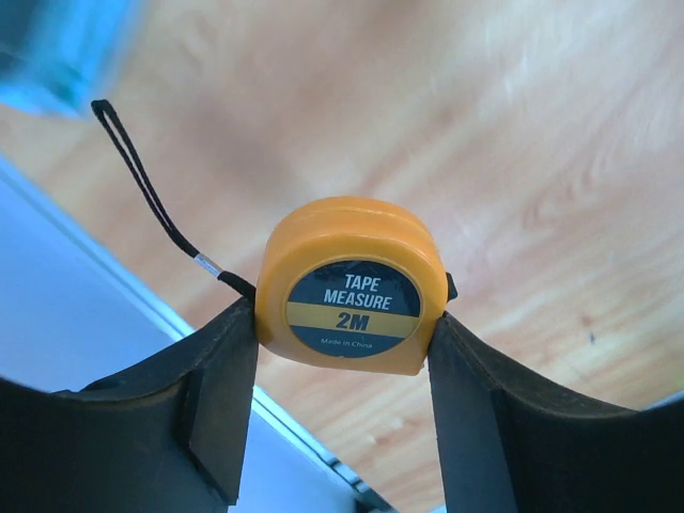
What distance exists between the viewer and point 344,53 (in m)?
0.23

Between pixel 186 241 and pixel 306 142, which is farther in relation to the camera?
pixel 186 241

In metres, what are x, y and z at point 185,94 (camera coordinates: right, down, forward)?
(-0.095, -0.097, 0.242)

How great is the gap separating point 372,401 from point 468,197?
0.17m

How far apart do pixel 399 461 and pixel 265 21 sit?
0.33m

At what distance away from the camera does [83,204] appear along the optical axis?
0.28m

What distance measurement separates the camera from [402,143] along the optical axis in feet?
0.79

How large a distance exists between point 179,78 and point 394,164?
0.440 feet

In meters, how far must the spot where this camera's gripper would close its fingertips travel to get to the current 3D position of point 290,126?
0.14

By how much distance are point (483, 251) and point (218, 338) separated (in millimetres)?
196

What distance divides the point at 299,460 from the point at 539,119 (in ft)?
1.09

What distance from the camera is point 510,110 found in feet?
0.74

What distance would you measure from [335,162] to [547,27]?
0.13 meters

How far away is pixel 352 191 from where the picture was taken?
0.25 metres

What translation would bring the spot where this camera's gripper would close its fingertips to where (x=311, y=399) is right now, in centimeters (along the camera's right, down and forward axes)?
(-2.8, 8.9, 17.3)

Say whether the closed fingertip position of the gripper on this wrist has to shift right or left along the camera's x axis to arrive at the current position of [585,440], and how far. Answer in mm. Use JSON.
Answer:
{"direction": "right", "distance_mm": 28}

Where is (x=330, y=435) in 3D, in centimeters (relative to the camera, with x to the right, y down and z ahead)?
(-1.4, 14.1, 33.5)

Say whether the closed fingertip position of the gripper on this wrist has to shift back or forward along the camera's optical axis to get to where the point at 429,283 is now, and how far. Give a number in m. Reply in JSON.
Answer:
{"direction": "back", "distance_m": 0.029}

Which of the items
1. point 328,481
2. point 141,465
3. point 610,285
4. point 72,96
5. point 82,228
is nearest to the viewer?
point 141,465

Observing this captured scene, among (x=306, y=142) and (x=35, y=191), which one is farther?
(x=35, y=191)

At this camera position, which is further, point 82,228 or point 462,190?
point 82,228

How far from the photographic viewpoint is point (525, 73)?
0.22 metres

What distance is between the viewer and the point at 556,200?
0.24 meters

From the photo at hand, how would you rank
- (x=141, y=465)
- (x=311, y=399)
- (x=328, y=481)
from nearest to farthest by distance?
(x=141, y=465) < (x=311, y=399) < (x=328, y=481)

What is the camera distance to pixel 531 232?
0.25 meters

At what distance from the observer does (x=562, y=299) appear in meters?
0.27

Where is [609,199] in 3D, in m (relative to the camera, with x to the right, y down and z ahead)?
(0.151, -0.035, 0.240)
